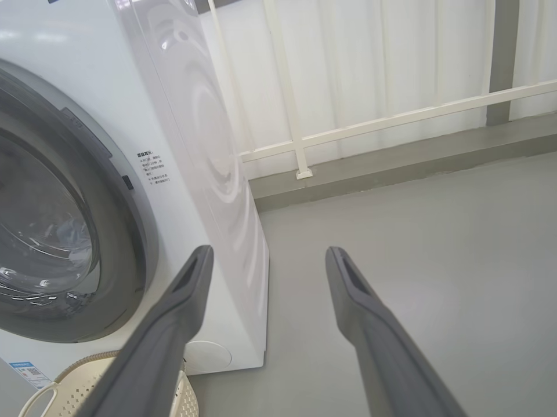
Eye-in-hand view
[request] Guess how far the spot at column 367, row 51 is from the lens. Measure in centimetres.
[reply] 124.2 centimetres from the camera.
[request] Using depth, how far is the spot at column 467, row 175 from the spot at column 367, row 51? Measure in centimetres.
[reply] They're about 64.8 centimetres apart.
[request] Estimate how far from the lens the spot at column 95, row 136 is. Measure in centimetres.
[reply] The depth is 34.6 centimetres.
